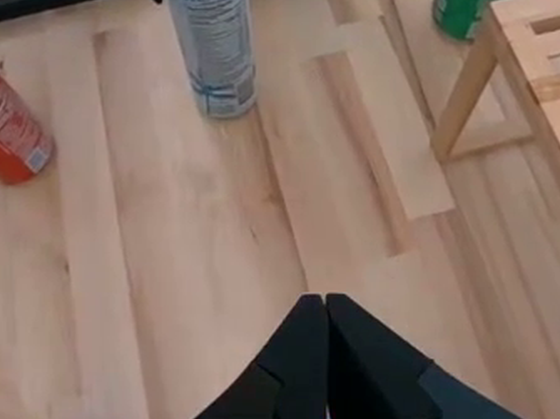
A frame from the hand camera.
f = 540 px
[request] The surface at (381, 403) and the surface at (380, 241): which of them is farther from the lens?
[reply] surface at (380, 241)
[request] what is distance between the surface at (552, 79) and the surface at (276, 99)
Use millimetres.
[reply] 252
[request] the surface at (552, 79) further from lens than the surface at (258, 282)
[reply] nope
[request] What's the as-the-crow-flies distance from the surface at (254, 161) to the surface at (380, 241) (millimetres)?
[reply] 128
[request] What's the range from the camera to the surface at (211, 141) (millimetres)?
[reply] 481
